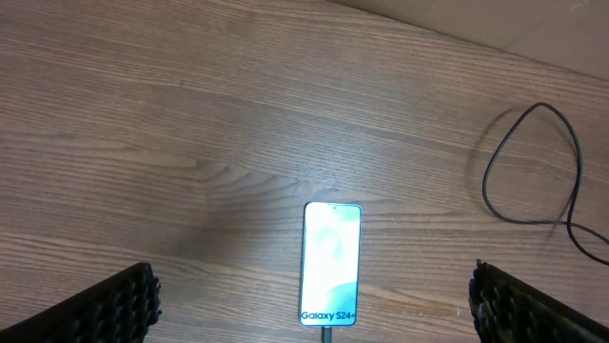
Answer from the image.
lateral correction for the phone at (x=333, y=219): Right.
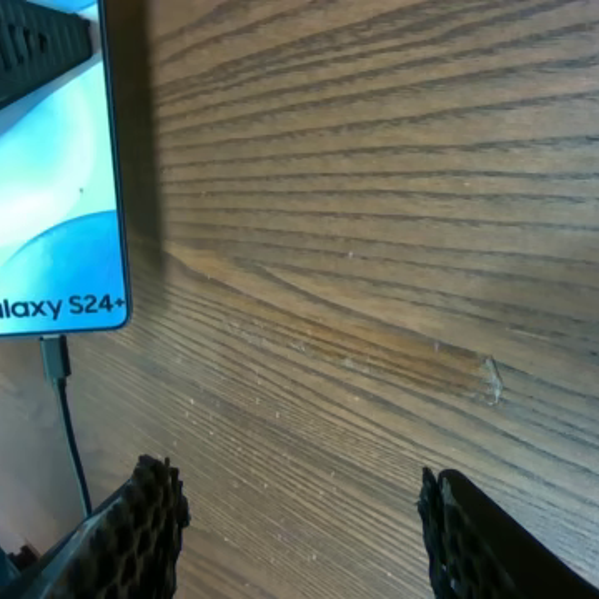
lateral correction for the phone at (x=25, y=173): Left.
